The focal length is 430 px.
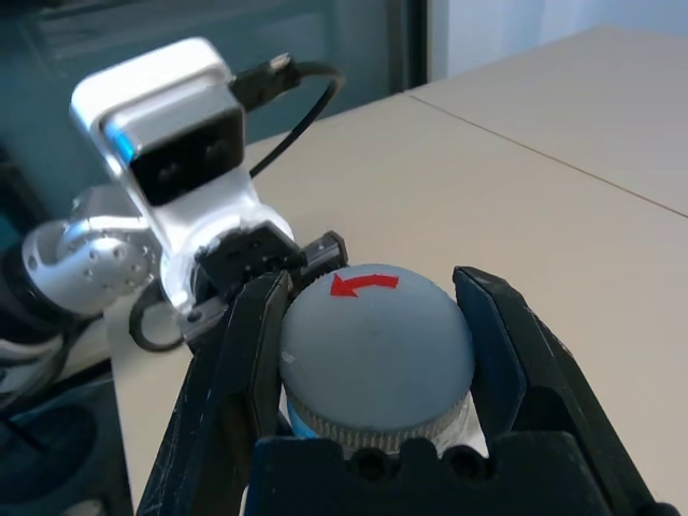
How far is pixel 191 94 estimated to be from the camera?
0.155m

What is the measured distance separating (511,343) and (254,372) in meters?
0.055

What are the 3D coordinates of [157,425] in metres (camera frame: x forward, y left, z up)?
(0.350, 0.150, -0.139)

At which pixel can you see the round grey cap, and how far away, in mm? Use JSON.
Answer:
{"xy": [375, 343], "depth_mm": 103}

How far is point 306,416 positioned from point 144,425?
1.043 ft

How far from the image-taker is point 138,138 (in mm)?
142

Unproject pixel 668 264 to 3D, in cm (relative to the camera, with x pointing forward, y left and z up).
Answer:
(41.4, -32.4, -0.7)

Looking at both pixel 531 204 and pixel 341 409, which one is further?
pixel 531 204

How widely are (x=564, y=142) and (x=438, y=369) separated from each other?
2.100 feet

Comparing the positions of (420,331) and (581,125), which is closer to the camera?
(420,331)

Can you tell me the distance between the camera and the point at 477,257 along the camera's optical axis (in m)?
0.459

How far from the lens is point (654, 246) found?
437mm

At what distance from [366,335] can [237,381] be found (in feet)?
0.116

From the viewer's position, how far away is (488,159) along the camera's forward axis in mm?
616

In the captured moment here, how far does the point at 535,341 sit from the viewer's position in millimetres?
89

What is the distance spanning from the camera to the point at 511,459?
0.060 m

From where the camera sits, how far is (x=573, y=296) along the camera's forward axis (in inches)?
15.79
